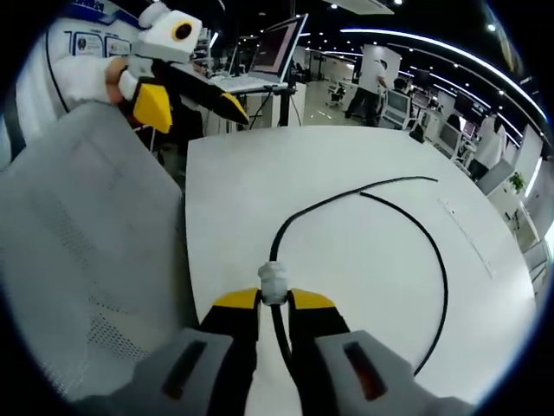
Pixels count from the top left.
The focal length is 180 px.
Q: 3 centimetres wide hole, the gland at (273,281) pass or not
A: Yep
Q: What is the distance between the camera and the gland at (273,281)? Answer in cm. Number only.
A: 12
